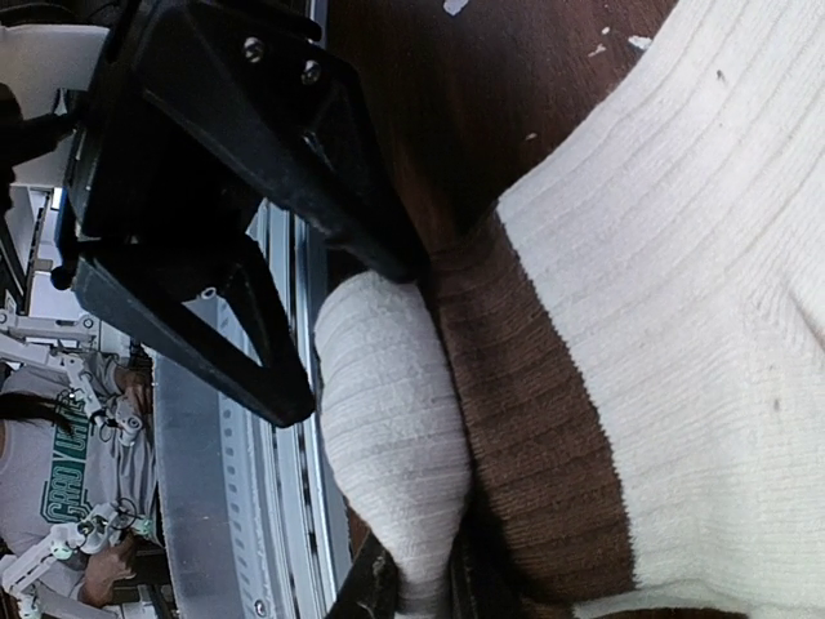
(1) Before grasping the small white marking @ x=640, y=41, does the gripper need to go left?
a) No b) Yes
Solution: a
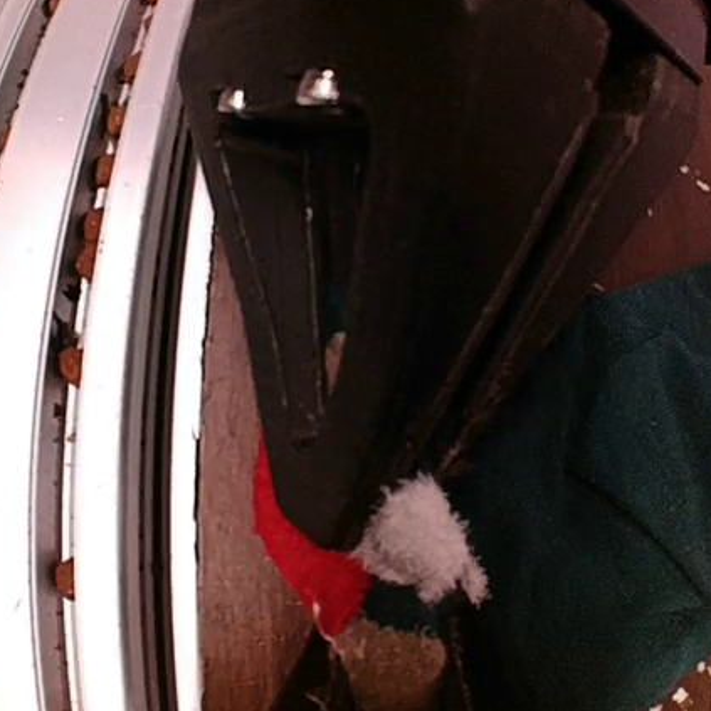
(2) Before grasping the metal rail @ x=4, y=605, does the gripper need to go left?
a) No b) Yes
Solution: b
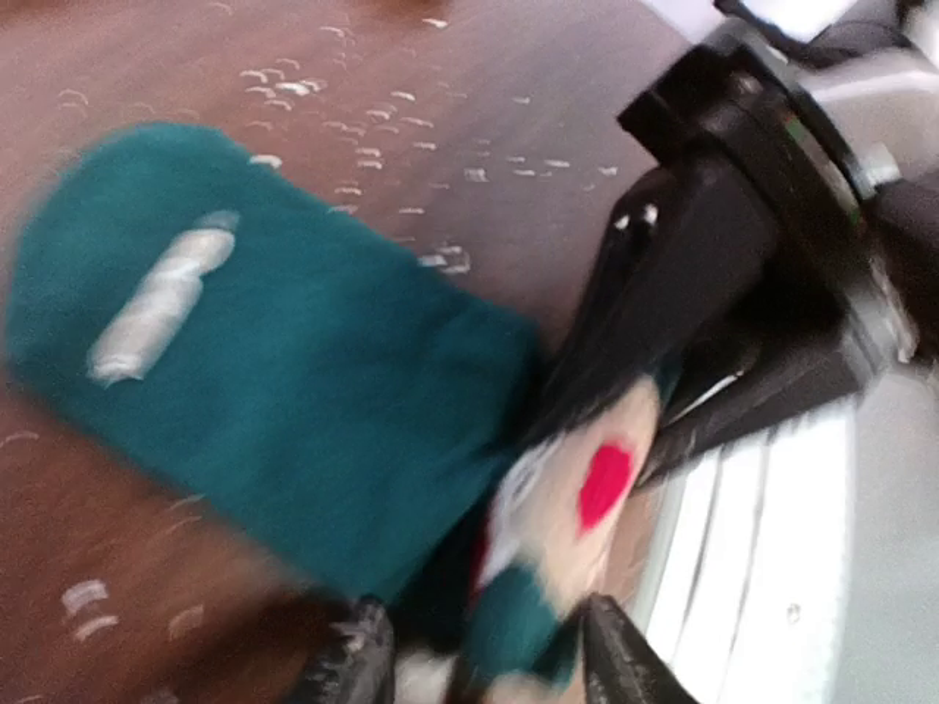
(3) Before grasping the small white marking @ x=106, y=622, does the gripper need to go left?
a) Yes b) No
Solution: a
